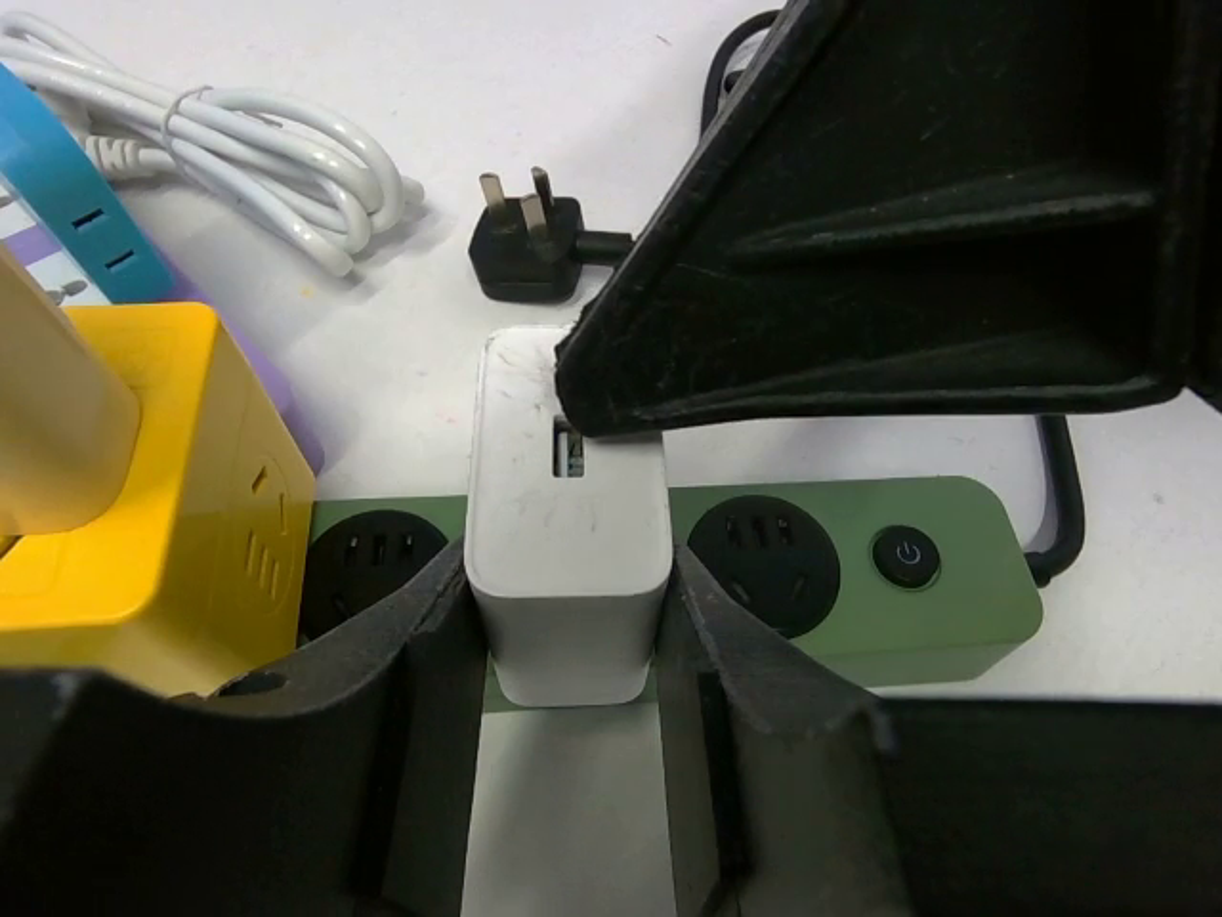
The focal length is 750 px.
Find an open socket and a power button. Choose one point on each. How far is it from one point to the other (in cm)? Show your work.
Open socket: pixel (766, 553), depth ≈ 17.6 cm
Power button: pixel (907, 560), depth ≈ 17.7 cm
Difference across the image ≈ 3.4 cm
Depth difference = 17.7 - 17.6 = 0.1 cm
Straight-line distance = √(difference across the image² + depth difference²) = √(3.4² + 0.1²) = 3.4 cm
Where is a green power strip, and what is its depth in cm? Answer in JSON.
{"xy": [955, 564], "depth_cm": 17.9}
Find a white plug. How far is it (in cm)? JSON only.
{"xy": [569, 514], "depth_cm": 11.5}
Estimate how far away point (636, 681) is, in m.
0.14
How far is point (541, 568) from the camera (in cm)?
10.9
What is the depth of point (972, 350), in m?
0.10
